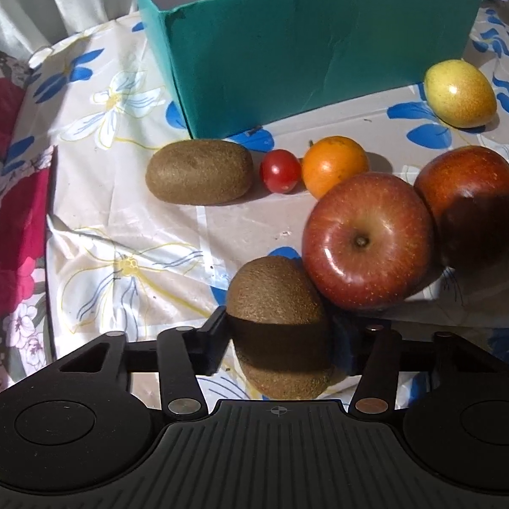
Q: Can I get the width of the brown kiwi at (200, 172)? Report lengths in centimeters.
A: ~3.9 cm
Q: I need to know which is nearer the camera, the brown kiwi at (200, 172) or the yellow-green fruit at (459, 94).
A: the brown kiwi
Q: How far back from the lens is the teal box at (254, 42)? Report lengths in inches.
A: ~6.5 in
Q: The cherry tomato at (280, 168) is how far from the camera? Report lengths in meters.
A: ~0.183 m
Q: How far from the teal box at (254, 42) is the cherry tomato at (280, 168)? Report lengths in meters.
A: ~0.080 m
